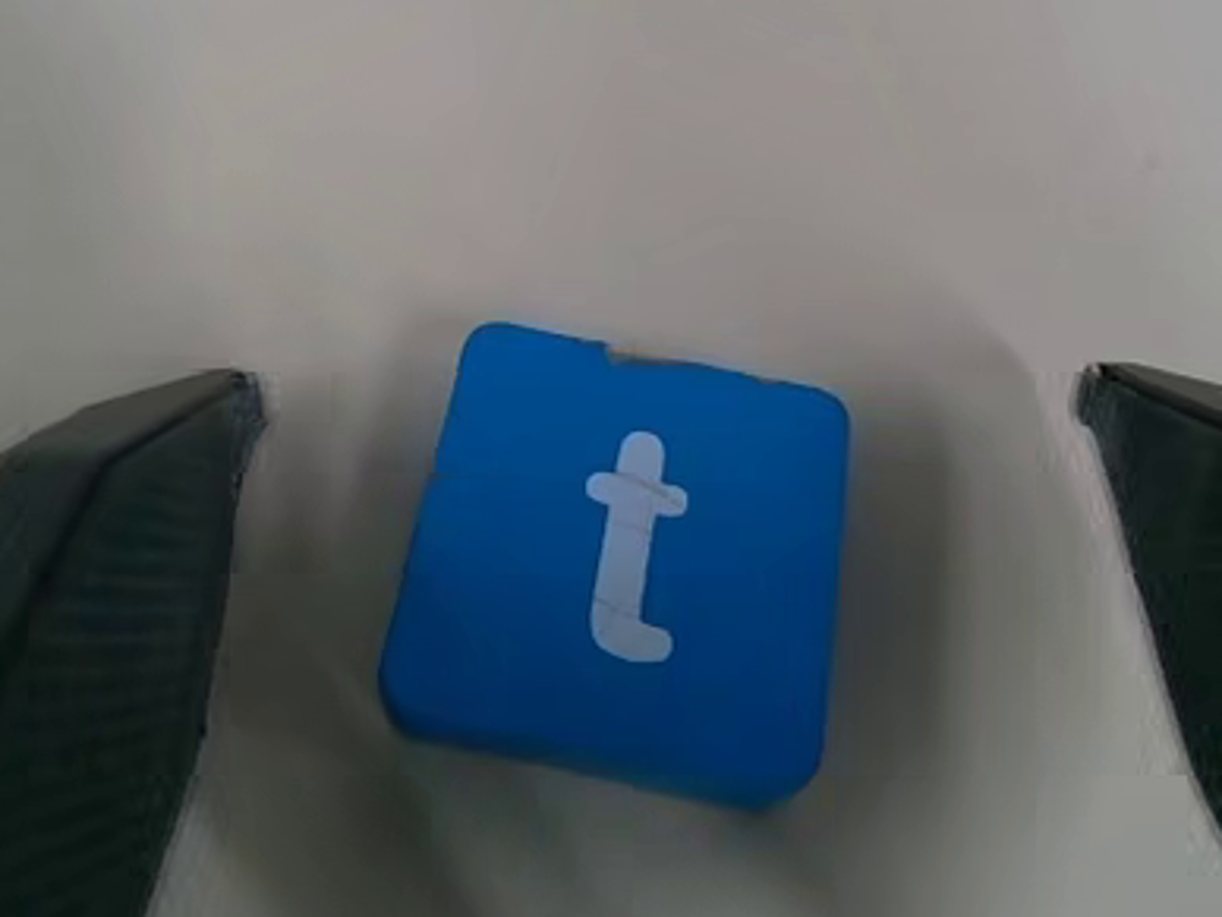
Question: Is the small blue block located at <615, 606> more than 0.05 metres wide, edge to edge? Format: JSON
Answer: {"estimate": false}

